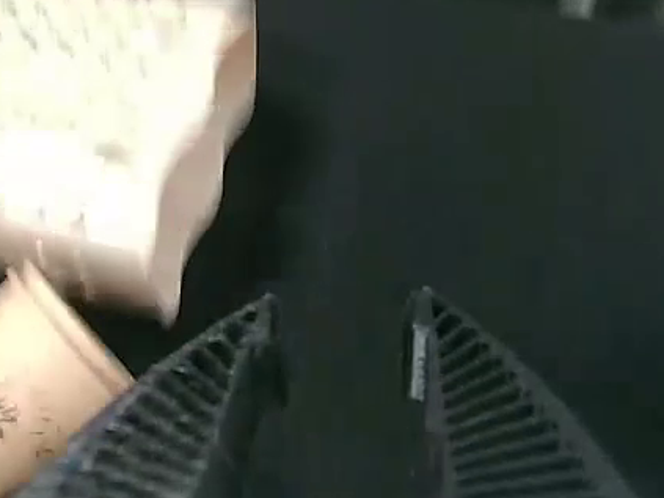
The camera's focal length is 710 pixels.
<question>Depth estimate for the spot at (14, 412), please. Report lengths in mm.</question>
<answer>210 millimetres</answer>
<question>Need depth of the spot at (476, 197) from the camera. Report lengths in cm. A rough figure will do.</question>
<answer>34 centimetres</answer>
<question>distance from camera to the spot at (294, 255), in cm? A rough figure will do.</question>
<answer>32 centimetres</answer>
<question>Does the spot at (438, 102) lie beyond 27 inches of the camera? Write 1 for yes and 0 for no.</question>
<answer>0</answer>
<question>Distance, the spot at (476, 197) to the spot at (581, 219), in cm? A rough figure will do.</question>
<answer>5 centimetres</answer>
